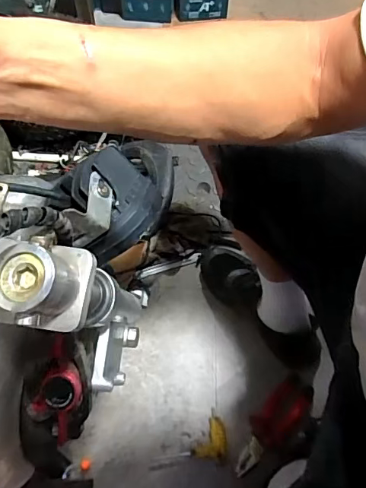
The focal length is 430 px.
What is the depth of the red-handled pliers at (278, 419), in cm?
74.3
